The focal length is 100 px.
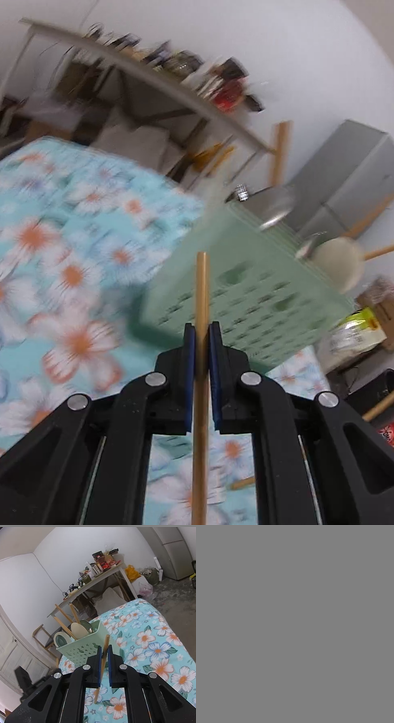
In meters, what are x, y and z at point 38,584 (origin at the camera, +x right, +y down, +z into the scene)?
(-1.420, -0.936, 1.793)

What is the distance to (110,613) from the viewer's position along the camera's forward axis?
496 mm

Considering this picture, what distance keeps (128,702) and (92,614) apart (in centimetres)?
136.0

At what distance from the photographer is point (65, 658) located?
1.539ft

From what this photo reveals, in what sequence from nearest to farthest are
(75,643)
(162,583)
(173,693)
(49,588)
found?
(173,693) → (75,643) → (162,583) → (49,588)

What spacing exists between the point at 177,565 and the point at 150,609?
1574 millimetres

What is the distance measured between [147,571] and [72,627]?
1886 millimetres

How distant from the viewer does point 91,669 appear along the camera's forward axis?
0.079m

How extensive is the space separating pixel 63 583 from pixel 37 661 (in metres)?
1.925

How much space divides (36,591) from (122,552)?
2.022m

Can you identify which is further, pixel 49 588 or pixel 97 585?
pixel 49 588

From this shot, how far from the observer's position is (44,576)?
201.7 cm

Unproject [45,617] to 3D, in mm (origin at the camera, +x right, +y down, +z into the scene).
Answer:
(-1066, -149, 1705)

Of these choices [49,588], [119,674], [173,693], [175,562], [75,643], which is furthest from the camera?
[49,588]

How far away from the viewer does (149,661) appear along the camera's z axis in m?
0.205

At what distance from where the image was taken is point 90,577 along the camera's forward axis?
1.216 m

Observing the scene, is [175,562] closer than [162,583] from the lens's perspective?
Yes

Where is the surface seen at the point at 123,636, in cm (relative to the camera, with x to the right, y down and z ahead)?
(9.2, 4.2, 34.0)

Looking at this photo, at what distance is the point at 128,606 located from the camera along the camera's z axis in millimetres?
455

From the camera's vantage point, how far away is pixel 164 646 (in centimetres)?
20.1

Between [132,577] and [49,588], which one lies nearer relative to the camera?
[132,577]

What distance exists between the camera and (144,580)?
1.400m

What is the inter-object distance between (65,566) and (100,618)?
2157mm
